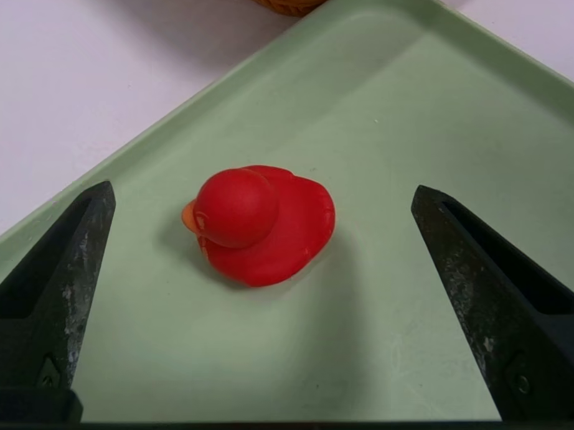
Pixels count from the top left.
Suppose the picture is rotated 270 degrees counterclockwise. Is the green tray located at (x=388, y=102) then in the top or bottom half?
bottom
If I push the green tray located at (x=388, y=102) from its right side, will it move toward the centre or away from the centre of the photo?
toward the centre
